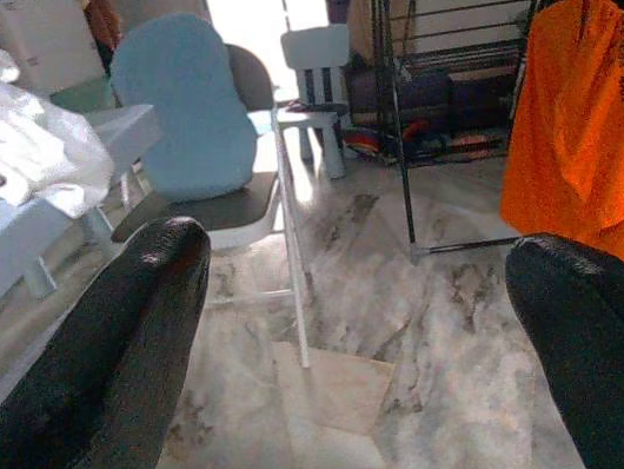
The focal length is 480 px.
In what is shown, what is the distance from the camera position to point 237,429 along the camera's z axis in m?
1.077

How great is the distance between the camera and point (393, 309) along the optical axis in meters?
1.338

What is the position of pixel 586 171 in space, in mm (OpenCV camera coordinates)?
(517, -118, 871)

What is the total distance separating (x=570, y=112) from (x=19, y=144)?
2.912ft

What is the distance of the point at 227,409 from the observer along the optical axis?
1130 mm

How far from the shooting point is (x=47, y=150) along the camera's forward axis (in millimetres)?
434

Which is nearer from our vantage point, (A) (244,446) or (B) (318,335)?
(A) (244,446)

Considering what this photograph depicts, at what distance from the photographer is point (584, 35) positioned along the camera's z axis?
0.840 metres

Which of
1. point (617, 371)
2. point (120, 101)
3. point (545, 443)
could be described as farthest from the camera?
point (120, 101)

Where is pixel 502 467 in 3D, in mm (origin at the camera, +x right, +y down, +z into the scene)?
(363, 443, 906)

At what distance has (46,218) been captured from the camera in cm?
43.2

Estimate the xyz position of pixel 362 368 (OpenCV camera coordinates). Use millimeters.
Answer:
(124, 327, 1172)

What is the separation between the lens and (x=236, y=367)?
4.078ft

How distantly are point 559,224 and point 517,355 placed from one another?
332 mm

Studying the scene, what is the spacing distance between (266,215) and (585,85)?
67.4cm

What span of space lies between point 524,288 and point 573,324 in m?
0.017

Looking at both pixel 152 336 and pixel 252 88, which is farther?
pixel 252 88

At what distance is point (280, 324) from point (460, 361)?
49.7 cm

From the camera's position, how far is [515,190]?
1.169m

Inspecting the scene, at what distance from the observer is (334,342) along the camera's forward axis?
126.4 cm

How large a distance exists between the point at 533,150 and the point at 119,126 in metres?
0.894

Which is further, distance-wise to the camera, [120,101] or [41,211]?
[120,101]

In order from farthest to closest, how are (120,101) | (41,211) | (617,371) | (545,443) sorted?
(120,101)
(545,443)
(41,211)
(617,371)
